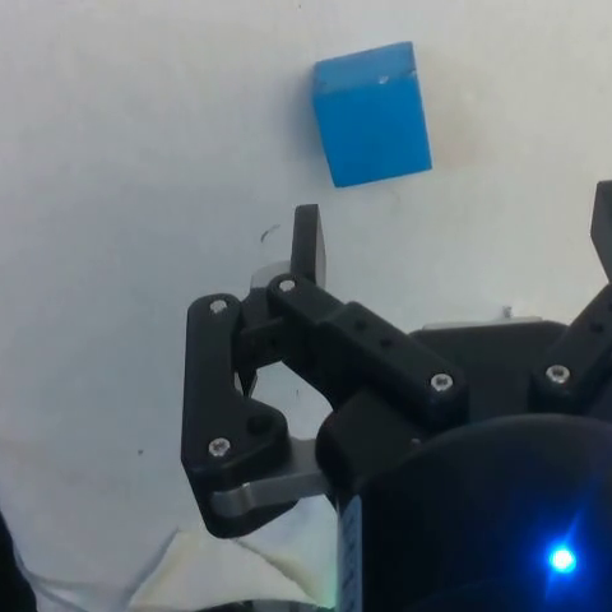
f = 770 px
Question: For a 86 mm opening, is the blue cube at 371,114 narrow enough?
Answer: yes

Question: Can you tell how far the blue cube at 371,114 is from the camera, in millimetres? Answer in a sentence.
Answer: The camera is separated from the blue cube at 371,114 by 362 mm.

